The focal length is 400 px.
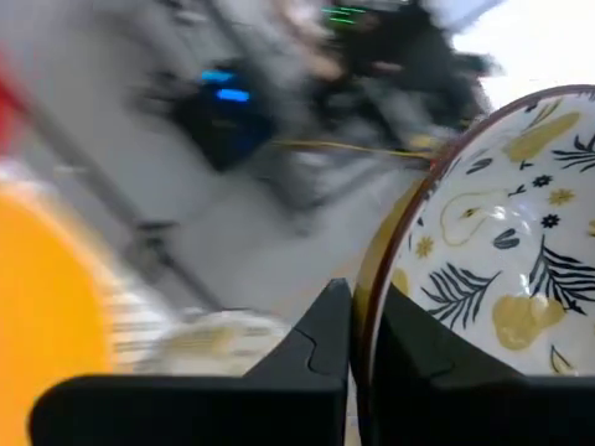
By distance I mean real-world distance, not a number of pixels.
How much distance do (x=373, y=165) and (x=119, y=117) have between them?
5.279ft

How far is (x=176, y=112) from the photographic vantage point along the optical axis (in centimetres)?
227.1

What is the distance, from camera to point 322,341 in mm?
69

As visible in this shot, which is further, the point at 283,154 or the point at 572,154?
the point at 283,154

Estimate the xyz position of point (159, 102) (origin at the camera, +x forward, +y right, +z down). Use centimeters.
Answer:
(222.7, -75.6, -66.3)

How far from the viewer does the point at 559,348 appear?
14.2cm

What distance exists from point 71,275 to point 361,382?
0.433 feet

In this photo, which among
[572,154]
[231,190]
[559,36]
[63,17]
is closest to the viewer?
[572,154]

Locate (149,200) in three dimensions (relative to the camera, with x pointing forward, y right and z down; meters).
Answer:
(1.843, -0.670, -0.104)

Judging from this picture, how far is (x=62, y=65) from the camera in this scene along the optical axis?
1.814 meters

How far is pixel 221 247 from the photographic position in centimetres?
212.4

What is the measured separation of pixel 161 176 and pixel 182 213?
212 mm

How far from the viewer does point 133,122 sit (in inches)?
80.37

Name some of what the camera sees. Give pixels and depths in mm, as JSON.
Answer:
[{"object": "cream patterned mini bowl", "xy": [559, 236], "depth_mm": 143}]

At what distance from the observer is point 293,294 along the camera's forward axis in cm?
248.5

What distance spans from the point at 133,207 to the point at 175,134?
2.204 ft

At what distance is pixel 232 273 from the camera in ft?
6.867
